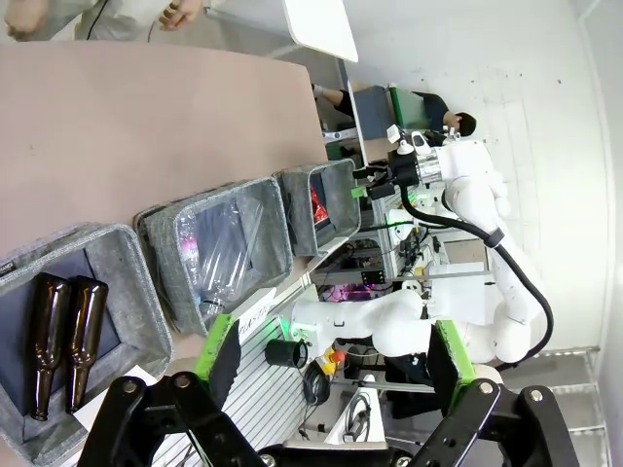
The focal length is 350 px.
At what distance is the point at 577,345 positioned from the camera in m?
2.910

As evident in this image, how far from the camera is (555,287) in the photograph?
2.863 meters

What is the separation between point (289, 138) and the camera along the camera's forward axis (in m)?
0.946

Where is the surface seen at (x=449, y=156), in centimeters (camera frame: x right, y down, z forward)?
(31.9, -19.1, 75.9)

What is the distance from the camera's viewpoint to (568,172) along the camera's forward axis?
248.1 cm

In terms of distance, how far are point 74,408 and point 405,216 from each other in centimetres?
201.2

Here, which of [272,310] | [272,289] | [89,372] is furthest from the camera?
[272,310]

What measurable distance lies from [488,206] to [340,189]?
470 mm

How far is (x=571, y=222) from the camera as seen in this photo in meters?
2.596

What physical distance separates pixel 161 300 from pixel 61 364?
20.7 cm

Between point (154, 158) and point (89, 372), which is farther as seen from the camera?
point (154, 158)

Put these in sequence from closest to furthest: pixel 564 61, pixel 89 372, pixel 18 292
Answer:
pixel 18 292 < pixel 89 372 < pixel 564 61

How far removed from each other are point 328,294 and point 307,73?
1.703 meters

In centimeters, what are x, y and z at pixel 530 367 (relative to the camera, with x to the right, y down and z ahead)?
(236.7, 139.3, 313.5)

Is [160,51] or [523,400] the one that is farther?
[160,51]

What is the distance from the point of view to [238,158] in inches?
30.05

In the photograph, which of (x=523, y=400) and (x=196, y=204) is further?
(x=196, y=204)

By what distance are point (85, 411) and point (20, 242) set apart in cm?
24.0

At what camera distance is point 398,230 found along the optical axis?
211.9 cm

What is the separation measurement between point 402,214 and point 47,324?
2001 mm

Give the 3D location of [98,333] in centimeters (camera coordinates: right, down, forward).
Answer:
(-28.7, 12.8, 40.5)

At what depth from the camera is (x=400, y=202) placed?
226.4 cm

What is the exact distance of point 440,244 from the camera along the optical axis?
3.006 metres
